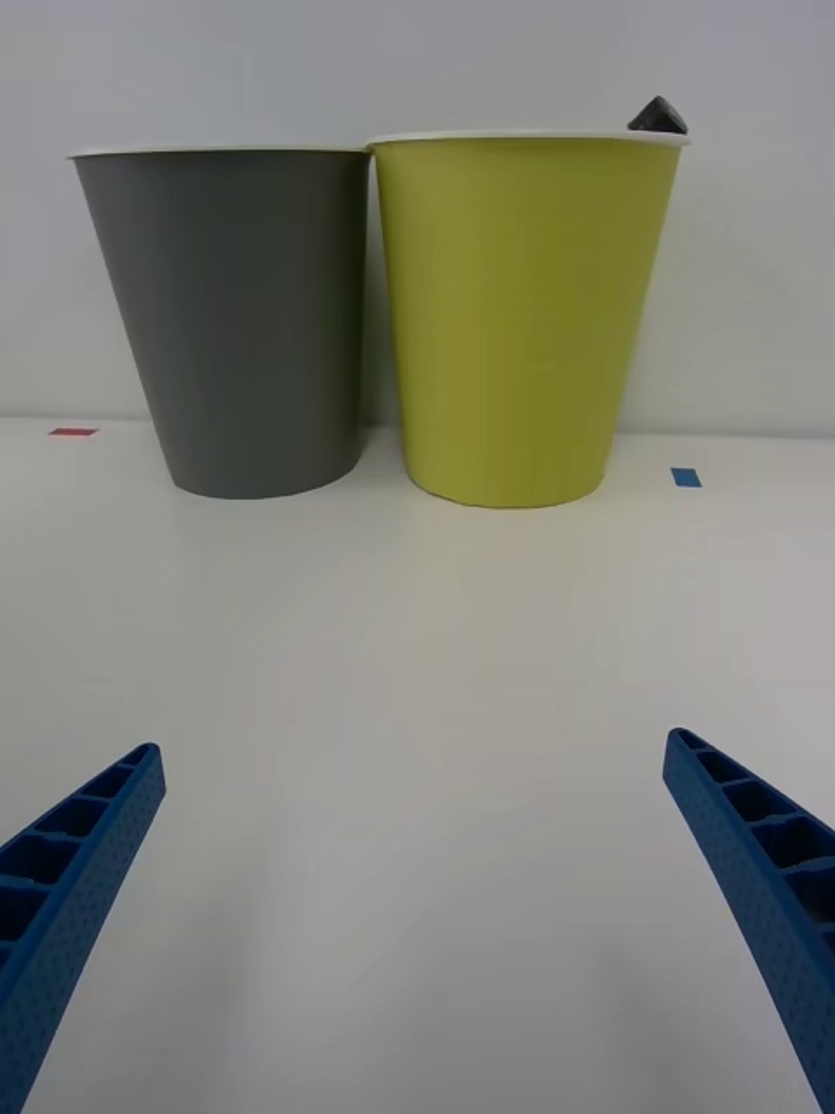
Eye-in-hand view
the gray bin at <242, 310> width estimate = 0.165 m
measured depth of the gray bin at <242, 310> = 0.439 m
